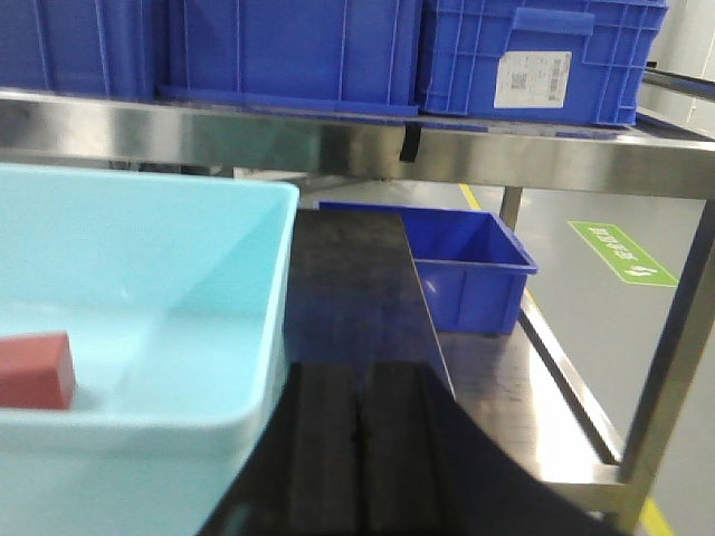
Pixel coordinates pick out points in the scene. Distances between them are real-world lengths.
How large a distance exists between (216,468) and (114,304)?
0.837ft

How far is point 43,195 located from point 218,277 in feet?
0.412

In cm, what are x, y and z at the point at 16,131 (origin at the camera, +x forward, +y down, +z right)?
(58.8, -12.5, -36.0)

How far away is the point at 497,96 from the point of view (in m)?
0.778

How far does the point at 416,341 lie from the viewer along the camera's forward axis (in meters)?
0.403

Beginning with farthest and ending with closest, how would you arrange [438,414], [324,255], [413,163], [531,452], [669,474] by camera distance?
1. [669,474]
2. [531,452]
3. [413,163]
4. [324,255]
5. [438,414]

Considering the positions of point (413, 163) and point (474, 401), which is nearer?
point (413, 163)

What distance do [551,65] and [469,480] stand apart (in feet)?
2.596

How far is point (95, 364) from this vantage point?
0.342 m

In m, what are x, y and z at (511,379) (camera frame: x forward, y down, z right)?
(1.072, 0.253, 0.298)

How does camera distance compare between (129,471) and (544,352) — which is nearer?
(129,471)

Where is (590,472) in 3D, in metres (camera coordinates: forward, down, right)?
(0.834, 0.337, 0.350)

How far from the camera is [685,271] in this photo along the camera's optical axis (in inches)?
28.72

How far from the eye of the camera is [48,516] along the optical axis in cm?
18.6

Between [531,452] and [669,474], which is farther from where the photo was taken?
[669,474]

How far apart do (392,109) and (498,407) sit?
0.570 m

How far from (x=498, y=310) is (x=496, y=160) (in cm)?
64.2

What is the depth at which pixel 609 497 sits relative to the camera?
32.43 inches

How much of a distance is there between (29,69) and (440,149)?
0.470 metres

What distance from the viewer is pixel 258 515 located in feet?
0.240

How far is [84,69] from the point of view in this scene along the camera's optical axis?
630mm

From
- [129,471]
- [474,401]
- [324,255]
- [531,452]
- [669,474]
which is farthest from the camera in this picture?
[669,474]

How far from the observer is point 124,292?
1.300ft
